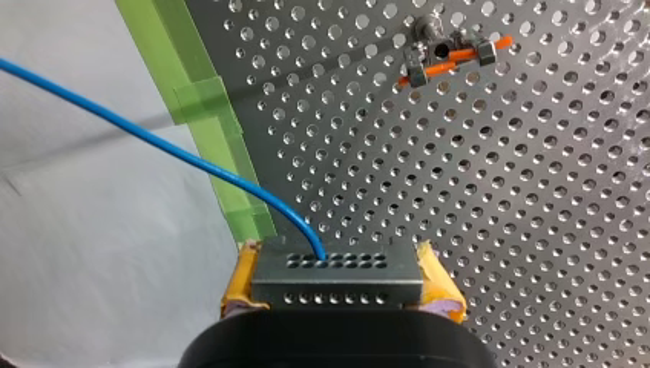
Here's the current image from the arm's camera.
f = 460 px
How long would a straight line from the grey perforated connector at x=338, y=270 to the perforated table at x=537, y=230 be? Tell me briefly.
Estimated: 294 millimeters.
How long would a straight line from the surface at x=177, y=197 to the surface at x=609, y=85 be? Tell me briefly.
Estimated: 339 millimeters.
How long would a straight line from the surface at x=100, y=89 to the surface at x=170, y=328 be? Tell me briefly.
Estimated: 245 millimeters.
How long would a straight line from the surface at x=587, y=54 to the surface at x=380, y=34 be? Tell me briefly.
Estimated: 137 millimeters.
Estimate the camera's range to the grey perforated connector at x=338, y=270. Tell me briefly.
Its depth is about 111 millimeters.
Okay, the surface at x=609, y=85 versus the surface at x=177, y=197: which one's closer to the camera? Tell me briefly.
That's the surface at x=609, y=85.
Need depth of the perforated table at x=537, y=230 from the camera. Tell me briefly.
It's roughly 357 millimeters from the lens.
